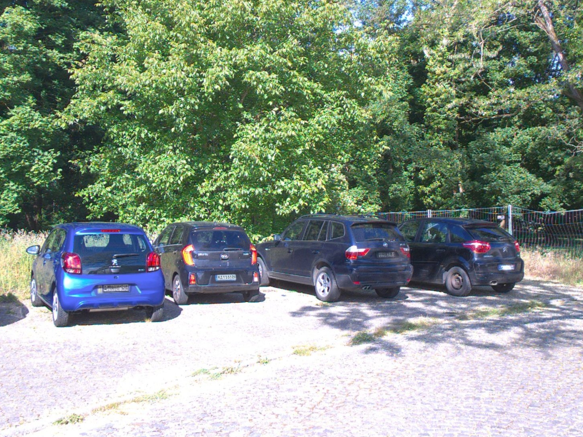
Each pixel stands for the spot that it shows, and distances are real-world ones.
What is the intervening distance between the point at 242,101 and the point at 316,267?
919cm

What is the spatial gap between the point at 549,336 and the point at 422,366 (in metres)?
2.96

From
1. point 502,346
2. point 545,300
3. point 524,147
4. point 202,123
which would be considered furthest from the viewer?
point 524,147

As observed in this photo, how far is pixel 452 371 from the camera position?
6.93m

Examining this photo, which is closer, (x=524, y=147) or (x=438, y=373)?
(x=438, y=373)

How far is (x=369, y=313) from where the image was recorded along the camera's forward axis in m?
11.4

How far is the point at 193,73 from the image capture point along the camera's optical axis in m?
17.8

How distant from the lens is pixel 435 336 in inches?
358

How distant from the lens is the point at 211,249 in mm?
11851

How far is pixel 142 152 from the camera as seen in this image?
846 inches

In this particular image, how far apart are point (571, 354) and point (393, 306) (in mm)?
4607

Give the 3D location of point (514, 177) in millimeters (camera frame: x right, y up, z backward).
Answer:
(12522, 2221, -36582)

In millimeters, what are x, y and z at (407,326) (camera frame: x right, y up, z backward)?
(1787, -1589, -9972)

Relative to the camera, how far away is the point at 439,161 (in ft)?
112

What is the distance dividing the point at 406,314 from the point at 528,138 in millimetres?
28569

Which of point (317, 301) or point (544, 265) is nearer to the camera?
point (317, 301)

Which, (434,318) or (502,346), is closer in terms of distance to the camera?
(502,346)

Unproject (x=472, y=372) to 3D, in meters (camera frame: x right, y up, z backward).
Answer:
(1.92, -1.56, -6.88)

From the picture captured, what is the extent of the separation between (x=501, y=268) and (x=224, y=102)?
13519 millimetres

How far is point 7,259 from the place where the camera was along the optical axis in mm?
13801

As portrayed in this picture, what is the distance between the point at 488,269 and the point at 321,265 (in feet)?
12.0

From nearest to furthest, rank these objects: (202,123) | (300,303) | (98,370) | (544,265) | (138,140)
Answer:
(98,370) < (300,303) < (544,265) < (138,140) < (202,123)

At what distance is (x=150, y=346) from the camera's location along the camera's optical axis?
316 inches
